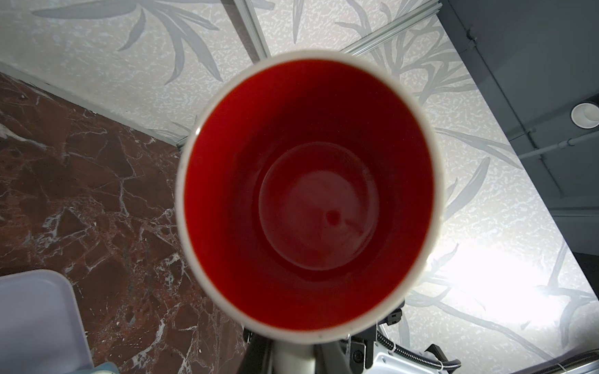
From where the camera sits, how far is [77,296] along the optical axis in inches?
12.43

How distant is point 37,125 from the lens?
1.191 ft

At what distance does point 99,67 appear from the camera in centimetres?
45.8

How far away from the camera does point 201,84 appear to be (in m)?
0.630

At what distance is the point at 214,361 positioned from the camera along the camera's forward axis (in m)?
0.511

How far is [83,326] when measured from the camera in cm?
30.7

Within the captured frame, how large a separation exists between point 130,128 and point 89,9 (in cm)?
25.9

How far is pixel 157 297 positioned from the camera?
44.1 centimetres

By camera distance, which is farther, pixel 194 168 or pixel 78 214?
pixel 78 214

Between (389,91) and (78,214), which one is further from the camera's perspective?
(78,214)

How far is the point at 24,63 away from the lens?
1.275ft

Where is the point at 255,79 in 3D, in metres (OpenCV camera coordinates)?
(-0.015, -0.034, 0.079)

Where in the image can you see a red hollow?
[308,190]

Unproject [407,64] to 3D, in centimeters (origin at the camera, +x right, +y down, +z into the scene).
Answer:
(34.6, -36.9, 76.3)

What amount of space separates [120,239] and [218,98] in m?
0.471

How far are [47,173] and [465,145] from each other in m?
0.970

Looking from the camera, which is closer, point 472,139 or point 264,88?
point 264,88

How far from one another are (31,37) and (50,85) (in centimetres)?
8.2
